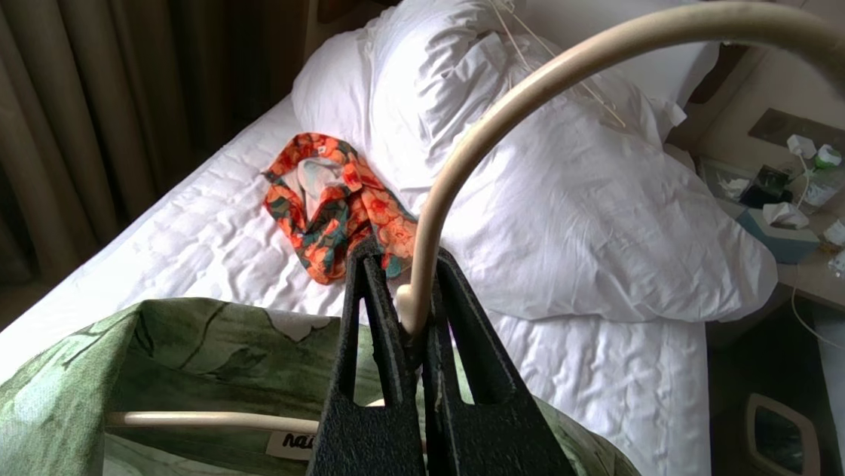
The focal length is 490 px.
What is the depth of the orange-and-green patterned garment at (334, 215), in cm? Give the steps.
Physical size ≈ 23.0 cm
Opposite edges: (294, 250), (378, 179)
Size in pixels = sqrt((378 - 294)^2 + (250 - 179)^2) = 110 px
Depth = focal length * physical size / size in pixels = 490 * 23.0 / 110 = 102.5 cm
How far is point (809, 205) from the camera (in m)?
1.466
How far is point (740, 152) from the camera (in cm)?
153.6
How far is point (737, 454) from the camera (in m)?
1.243
